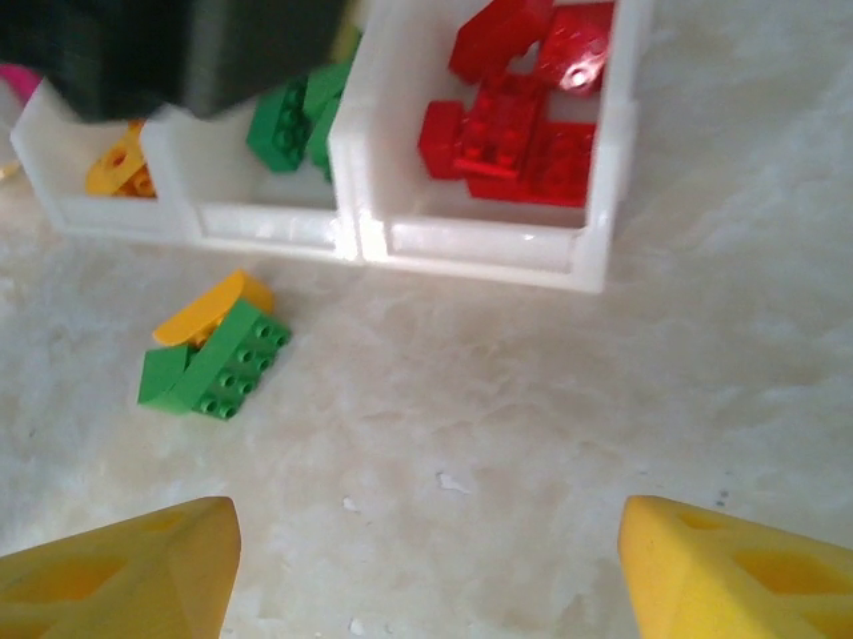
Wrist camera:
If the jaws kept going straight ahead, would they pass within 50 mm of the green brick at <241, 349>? nope
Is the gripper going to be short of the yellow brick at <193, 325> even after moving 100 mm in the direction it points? yep
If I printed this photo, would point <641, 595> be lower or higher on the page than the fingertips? lower
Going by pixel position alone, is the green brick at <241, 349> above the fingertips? yep
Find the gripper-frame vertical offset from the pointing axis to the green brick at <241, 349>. 61 mm down
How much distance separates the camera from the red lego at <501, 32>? 284 mm
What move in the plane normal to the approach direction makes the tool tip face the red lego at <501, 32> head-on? 41 mm to the right, then 93 mm up
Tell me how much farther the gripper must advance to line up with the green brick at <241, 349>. 178 mm
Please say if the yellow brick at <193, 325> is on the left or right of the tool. left
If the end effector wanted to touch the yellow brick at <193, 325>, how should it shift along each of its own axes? 130 mm to the left, then 54 mm down, then 194 mm forward
